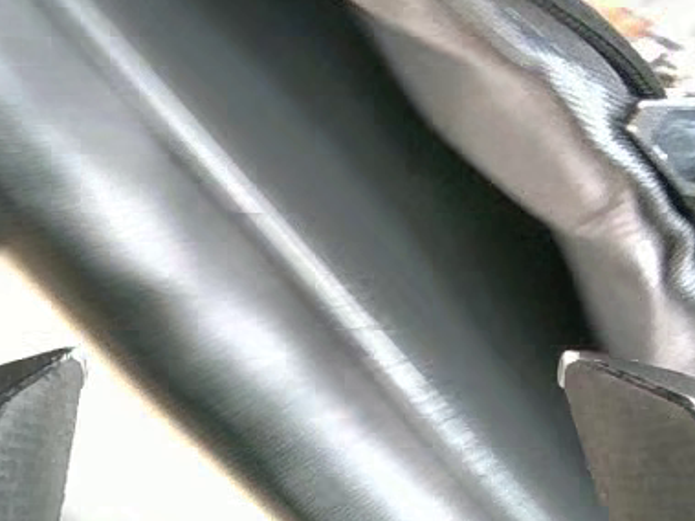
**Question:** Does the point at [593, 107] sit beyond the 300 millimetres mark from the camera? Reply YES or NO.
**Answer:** NO.

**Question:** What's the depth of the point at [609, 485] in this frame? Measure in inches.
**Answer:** Close to 3.9 inches.

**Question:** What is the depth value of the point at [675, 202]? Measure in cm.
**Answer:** The depth is 15.0 centimetres.

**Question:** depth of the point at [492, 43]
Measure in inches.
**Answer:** Close to 5.7 inches.

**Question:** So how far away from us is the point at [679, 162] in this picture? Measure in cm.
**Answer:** It's 14.9 centimetres away.

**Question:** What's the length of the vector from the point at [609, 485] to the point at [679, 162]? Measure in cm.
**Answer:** That's roughly 7.6 centimetres.

